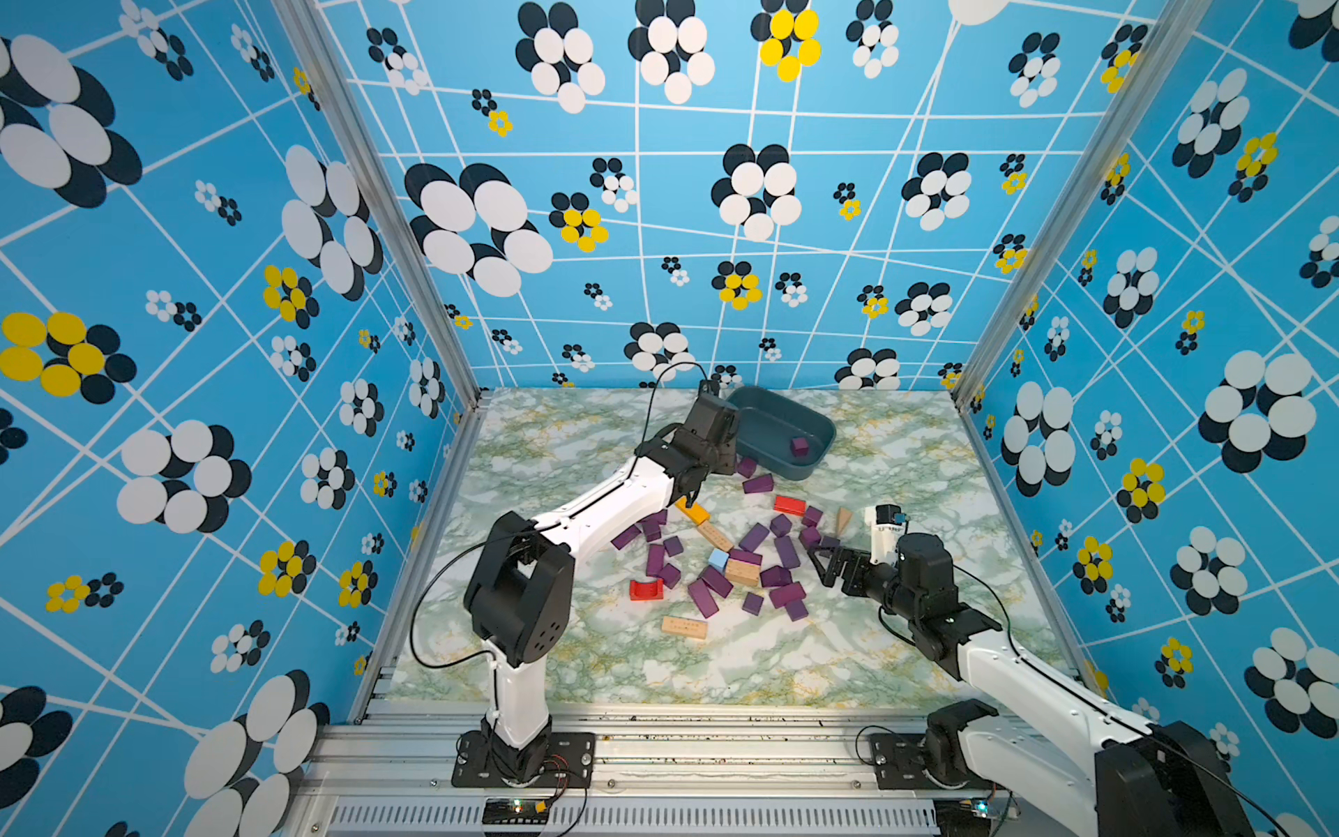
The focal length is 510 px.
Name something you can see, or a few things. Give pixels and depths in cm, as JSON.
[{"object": "purple flat brick", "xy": [780, 596], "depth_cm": 91.7}, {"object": "small purple cube", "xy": [796, 609], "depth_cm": 89.4}, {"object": "red arch brick", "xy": [638, 591], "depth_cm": 89.8}, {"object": "natural wood brick", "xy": [676, 625], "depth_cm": 87.1}, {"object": "engraved natural wood brick", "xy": [712, 535], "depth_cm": 98.0}, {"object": "natural wood square brick", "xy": [737, 572], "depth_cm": 91.8}]
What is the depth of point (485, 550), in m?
0.505
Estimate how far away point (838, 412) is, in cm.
119.8
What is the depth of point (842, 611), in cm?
90.0
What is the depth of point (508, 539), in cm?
49.5
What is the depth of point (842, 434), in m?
1.156
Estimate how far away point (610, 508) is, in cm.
57.2
